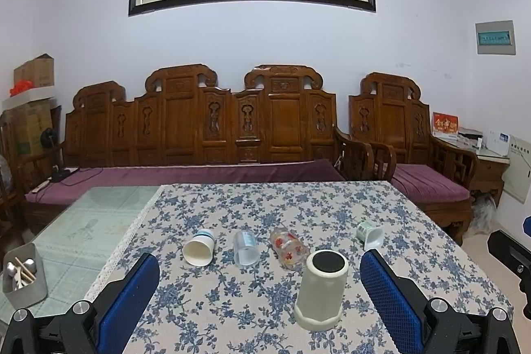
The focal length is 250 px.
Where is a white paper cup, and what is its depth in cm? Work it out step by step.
Position in the image: (200, 247)
Endpoints: (184, 244), (214, 251)
Apparent size = √((214 − 184)² + (251 − 244)²) = 31 px
True size ≈ 7.0 cm
Distance = focal length × true size / apparent size = 250 × 7.0 / 31 = 56.5 cm
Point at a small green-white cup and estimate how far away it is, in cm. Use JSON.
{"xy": [371, 233], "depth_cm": 59.4}
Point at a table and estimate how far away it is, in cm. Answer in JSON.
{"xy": [404, 208], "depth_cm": 80.2}
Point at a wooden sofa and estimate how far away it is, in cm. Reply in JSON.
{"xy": [200, 134], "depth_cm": 162.7}
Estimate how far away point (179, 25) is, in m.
1.445
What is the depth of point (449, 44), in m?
1.421
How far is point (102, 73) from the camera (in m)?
1.529
